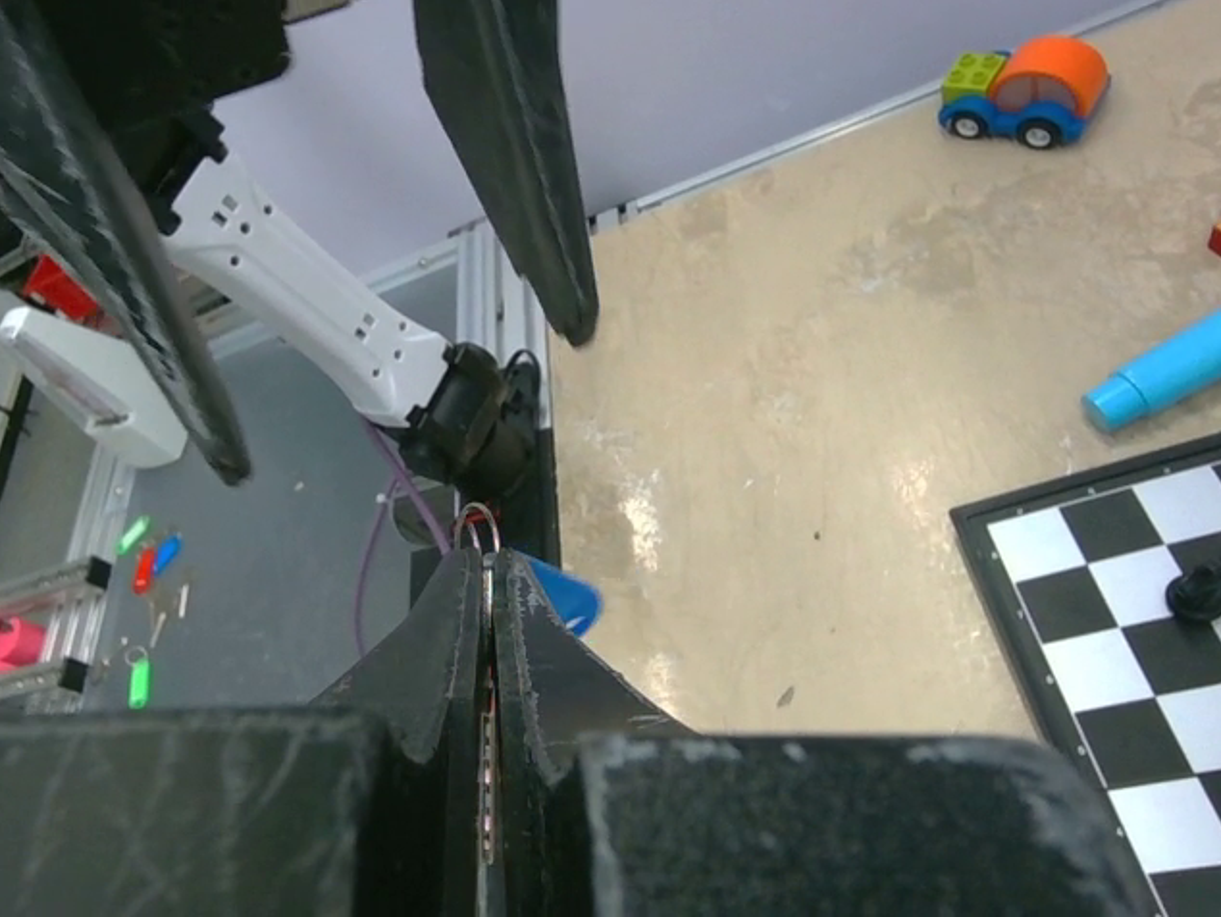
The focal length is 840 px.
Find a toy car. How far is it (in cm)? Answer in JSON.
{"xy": [1029, 93], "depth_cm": 56.1}
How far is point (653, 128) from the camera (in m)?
0.738
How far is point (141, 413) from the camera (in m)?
0.863
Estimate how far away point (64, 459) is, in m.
2.589
